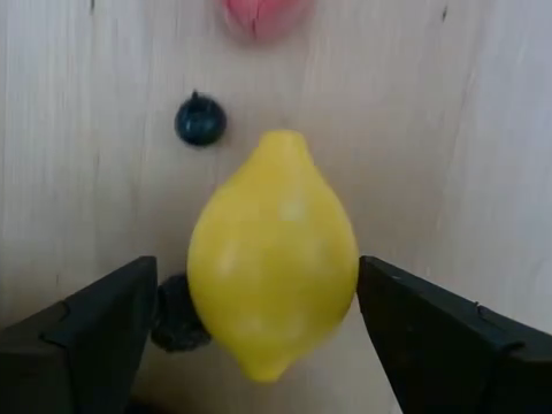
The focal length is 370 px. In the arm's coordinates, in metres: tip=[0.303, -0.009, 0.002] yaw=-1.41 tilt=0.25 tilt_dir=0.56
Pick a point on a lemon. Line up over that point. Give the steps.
Lemon: at (274, 253)
Going straight down, the gripper lands at: (259, 276)
Gap right in the picture ≈ 0.004 m
Gap up in the picture ≈ 0.011 m
Picture right, in the arm's axes = (cos(yaw), sin(yaw)) = (cos(-1.41), sin(-1.41)) = (0.160, -0.987)
Picture up, in the arm's axes = (-sin(yaw), cos(yaw)) = (0.987, 0.160)
Move = gap right * picture right + gap up * picture up = 0.004 * (0.160, -0.987) + 0.011 * (0.987, 0.160) = (0.011, -0.002) m
Target = tip + move = (0.303, -0.009) + (0.011, -0.002) = (0.314, -0.011) m
Length of the move = sqrt(0.011^2 + (-0.002)^2) = 0.011 m
Lined up already (within 0.02 m)? 0.011 < 0.02, so yes
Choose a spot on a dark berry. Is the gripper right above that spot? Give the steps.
Dark berry: at (198, 121)
Going straight down, the gripper lands at: (259, 276)
Gap right in the picture ≈ -0.018 m
Gap up in the picture ≈ 0.045 m
Picture right, in the arm's axes = (cos(yaw), sin(yaw)) = (cos(-1.41), sin(-1.41)) = (0.160, -0.987)
Picture up, in the arm's axes = (-sin(yaw), cos(yaw)) = (0.987, 0.160)
Move = gap right * picture right + gap up * picture up = -0.018 * (0.160, -0.987) + 0.045 * (0.987, 0.160) = (0.042, 0.025) m
Target = tip + move = (0.303, -0.009) + (0.042, 0.025) = (0.345, 0.016) m
Length of the move = sqrt(0.042^2 + 0.025^2) = 0.049 m
Lined up (within 0.02 m)? 0.049 >= 0.02, so no
